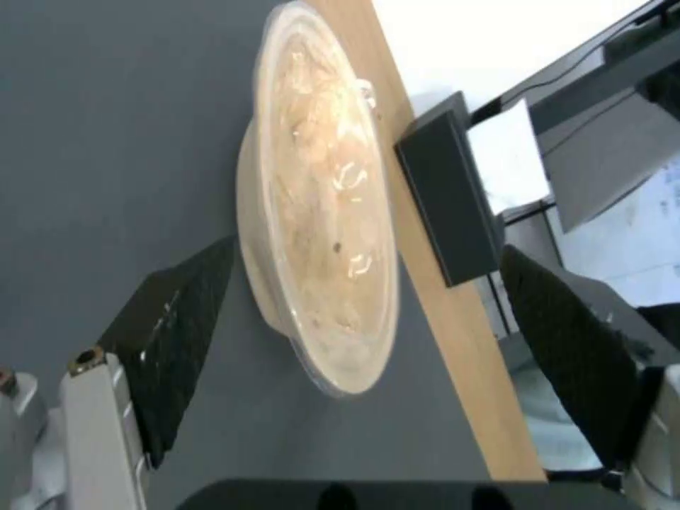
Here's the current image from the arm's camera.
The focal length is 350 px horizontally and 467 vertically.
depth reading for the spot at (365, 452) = 296 mm
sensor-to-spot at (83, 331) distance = 159 mm
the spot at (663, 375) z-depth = 71 mm
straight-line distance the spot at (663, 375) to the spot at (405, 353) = 324 mm
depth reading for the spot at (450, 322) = 525 mm
